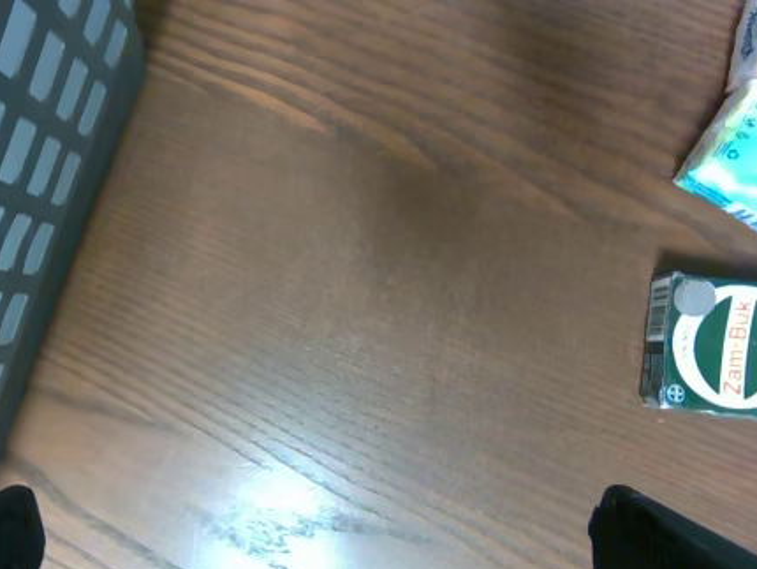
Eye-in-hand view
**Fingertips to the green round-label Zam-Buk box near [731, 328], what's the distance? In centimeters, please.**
Approximately 25.3 cm.

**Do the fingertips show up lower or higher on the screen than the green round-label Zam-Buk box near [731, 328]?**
Lower.

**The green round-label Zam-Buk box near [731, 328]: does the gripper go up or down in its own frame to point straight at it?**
Down.

